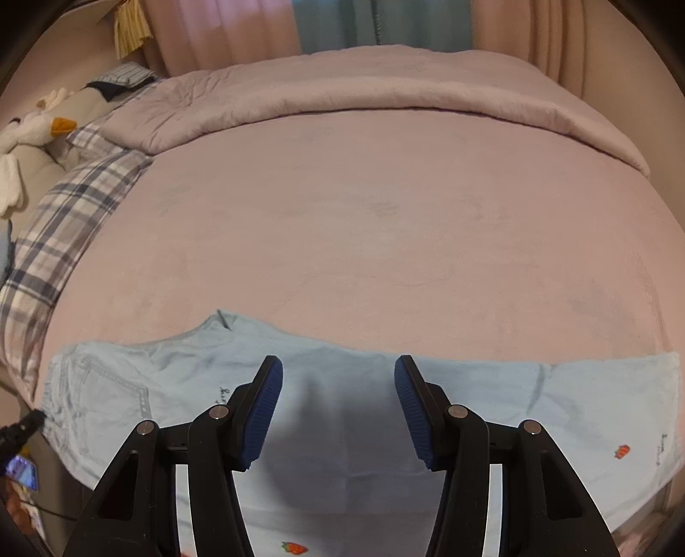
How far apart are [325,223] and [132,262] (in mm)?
307

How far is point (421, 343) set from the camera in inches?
7.35

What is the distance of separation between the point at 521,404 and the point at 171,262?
1.288 ft

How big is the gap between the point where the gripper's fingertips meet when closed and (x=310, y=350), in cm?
6.8

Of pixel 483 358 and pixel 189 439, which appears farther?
pixel 483 358

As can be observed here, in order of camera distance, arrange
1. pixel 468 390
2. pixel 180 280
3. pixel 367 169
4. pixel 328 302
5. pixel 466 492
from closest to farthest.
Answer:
pixel 466 492 → pixel 468 390 → pixel 328 302 → pixel 180 280 → pixel 367 169

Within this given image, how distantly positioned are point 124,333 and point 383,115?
0.58 meters

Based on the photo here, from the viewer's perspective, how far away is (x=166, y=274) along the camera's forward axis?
0.910 feet

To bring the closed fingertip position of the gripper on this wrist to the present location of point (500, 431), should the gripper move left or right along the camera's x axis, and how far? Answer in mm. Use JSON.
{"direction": "right", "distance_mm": 53}

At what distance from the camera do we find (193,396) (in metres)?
0.18

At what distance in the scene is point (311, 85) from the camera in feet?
1.62

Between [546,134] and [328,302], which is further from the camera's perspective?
[546,134]

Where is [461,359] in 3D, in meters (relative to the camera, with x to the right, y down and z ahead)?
(0.086, 0.050, 0.174)

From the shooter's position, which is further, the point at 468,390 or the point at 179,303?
the point at 179,303

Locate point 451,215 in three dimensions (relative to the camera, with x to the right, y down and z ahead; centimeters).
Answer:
(11.7, -8.0, 25.9)

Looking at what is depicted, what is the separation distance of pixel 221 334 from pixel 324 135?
386mm

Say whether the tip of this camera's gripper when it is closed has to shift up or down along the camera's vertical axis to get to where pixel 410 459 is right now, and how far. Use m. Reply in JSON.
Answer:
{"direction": "down", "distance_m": 0.071}

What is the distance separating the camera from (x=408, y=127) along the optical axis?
0.40 meters

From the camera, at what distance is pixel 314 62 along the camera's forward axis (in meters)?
0.70

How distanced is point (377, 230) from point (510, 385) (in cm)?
18.6

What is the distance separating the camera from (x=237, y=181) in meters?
0.37

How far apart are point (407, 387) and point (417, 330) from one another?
100mm

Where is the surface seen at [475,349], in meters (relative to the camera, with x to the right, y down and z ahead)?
(0.099, 0.044, 0.176)

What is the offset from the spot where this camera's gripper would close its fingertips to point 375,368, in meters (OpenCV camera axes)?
(0.022, 0.017, 0.048)

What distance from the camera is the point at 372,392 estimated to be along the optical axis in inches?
6.60

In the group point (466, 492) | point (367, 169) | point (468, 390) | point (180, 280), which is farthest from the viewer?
point (367, 169)

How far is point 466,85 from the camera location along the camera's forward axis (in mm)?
412
